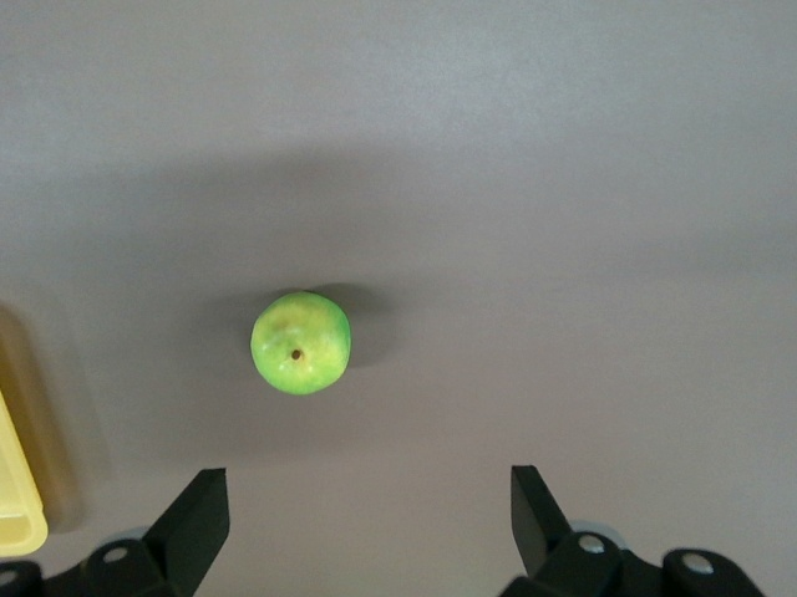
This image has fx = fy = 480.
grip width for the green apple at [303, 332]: 0.079 meters
